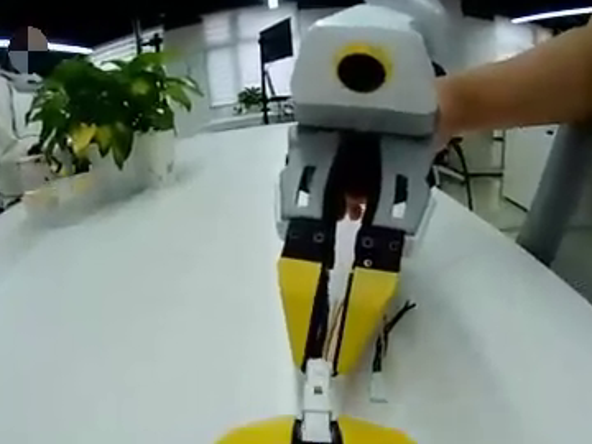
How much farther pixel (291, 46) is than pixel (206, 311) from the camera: 2495 mm.
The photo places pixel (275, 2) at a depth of 4624 mm.
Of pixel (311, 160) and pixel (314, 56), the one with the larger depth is pixel (311, 160).
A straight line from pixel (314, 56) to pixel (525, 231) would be 281 mm long.
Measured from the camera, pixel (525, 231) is 299 mm away.
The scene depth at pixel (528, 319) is 191 mm.
